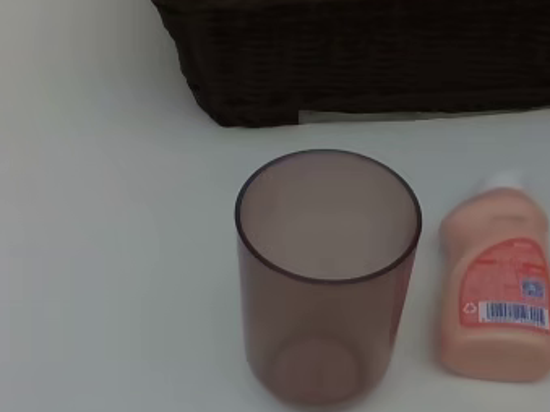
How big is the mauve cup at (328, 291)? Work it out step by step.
Physical size ≈ 10.7 cm
Endpoints: (328, 151), (328, 407)
Size in the image = 407 − 151 = 256 px
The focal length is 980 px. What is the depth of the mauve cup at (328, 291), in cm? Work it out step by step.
Distance = focal length × physical size ÷ size in the image = 980 × 10.7 ÷ 256 = 41.0 cm
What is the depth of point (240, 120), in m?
0.526
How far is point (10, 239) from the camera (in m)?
0.473
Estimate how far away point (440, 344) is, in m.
0.429
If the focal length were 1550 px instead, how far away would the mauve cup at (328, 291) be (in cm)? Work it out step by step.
Distance = focal length × physical size ÷ size in the image = 1550 × 10.7 ÷ 256 = 64.8 cm
